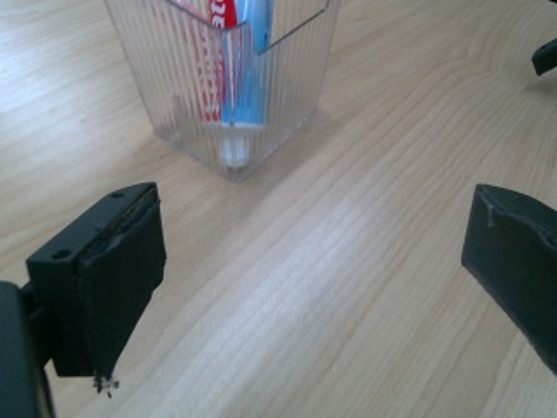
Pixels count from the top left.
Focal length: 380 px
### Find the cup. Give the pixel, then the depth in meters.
<221, 82>, 0.191 metres

